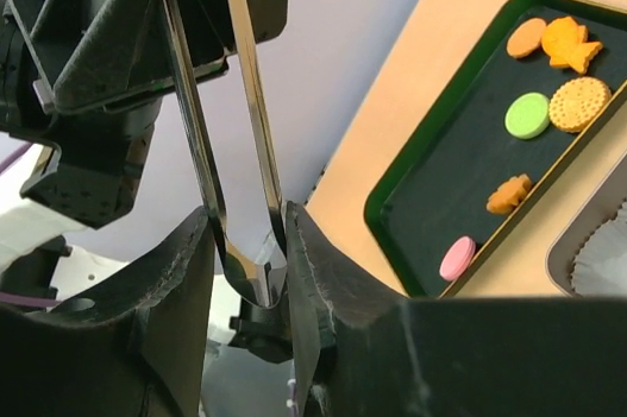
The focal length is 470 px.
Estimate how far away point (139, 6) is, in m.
0.110
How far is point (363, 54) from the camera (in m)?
0.752
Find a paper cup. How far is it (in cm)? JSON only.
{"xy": [612, 246], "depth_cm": 31.3}
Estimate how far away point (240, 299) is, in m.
0.503
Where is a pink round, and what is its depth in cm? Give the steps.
Position in the image: (457, 257)
Edge pixels: (443, 279), (471, 237)
Size in pixels = √((471 − 443)² + (279 − 237)²) = 50 px
Real size ≈ 4.6 cm
Depth = focal length × real size ÷ size in pixels = 470 × 4.6 ÷ 50 = 43.2 cm
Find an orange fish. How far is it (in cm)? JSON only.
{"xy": [571, 44], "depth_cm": 40.9}
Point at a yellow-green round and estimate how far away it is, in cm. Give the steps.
Position in the image: (527, 115)
Edge pixels: (505, 116), (547, 116)
Size in pixels = 547 − 505 = 42 px
Real size ≈ 3.9 cm
Depth = focal length × real size ÷ size in pixels = 470 × 3.9 ÷ 42 = 43.6 cm
